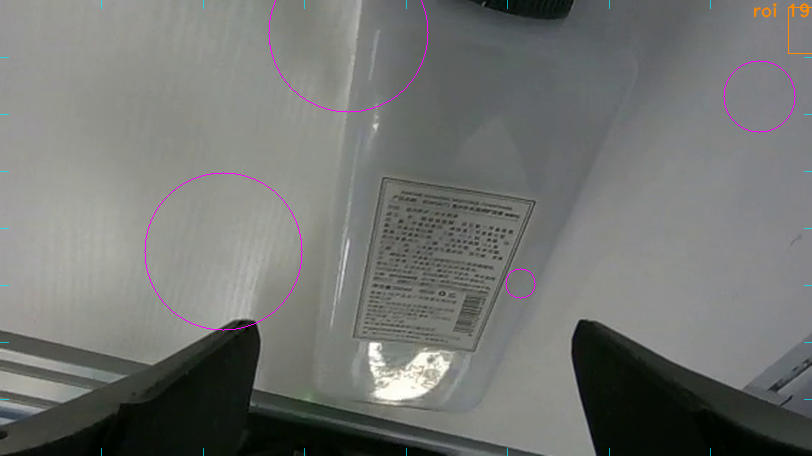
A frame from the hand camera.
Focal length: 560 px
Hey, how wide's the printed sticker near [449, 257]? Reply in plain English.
The real-world width of the printed sticker near [449, 257] is close to 4.7 cm.
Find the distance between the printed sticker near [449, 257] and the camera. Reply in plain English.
The distance from the camera to the printed sticker near [449, 257] is 18.5 cm.
